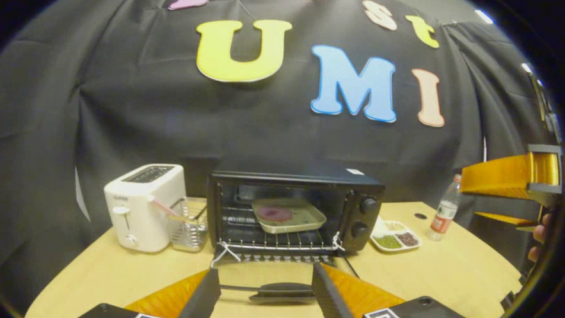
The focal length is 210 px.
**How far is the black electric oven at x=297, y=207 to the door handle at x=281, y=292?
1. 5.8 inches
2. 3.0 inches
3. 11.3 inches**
3. 11.3 inches

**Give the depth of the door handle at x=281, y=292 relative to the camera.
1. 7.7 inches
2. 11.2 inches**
2. 11.2 inches

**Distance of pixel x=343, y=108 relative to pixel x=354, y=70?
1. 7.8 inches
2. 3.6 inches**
1. 7.8 inches

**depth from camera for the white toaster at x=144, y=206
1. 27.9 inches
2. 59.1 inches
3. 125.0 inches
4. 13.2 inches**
4. 13.2 inches

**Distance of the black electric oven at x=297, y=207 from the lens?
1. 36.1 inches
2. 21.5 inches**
2. 21.5 inches

